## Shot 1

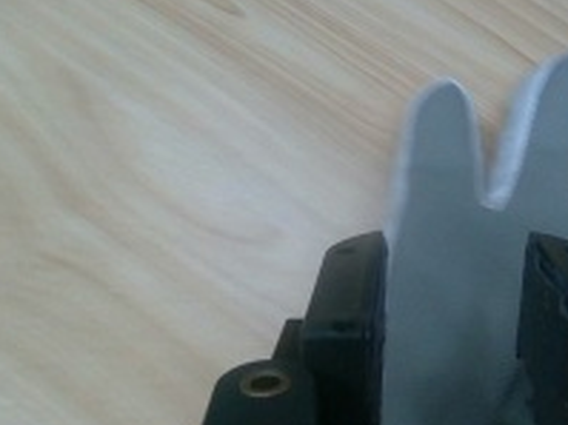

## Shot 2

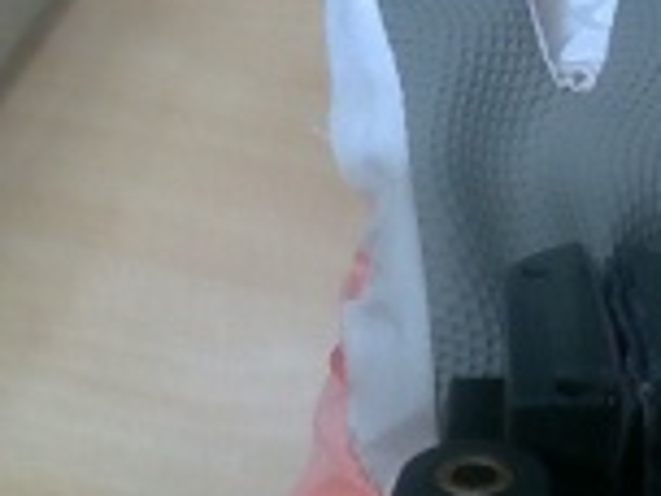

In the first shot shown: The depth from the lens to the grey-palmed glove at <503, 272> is 5.2 inches.
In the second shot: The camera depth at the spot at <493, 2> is 5.3 inches.
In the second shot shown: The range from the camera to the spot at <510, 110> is 5.2 inches.
